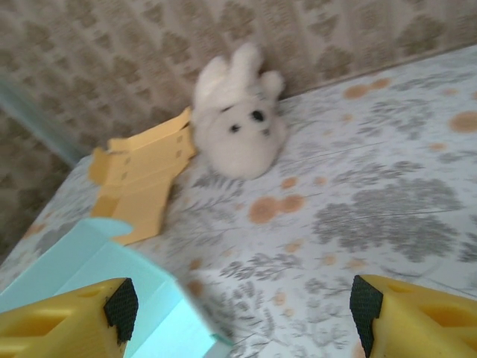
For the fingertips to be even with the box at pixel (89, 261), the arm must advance 14 cm.
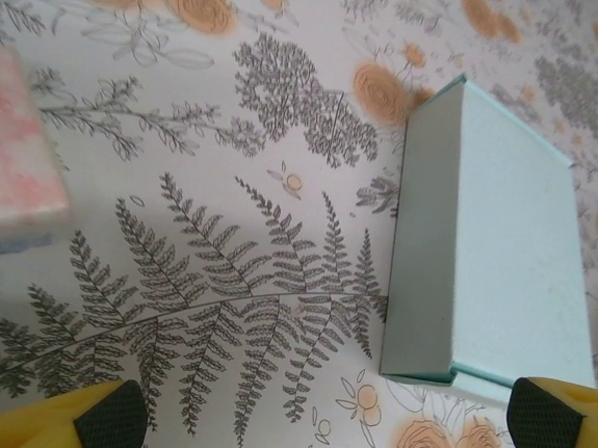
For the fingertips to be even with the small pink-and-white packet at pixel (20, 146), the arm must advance 4 cm.
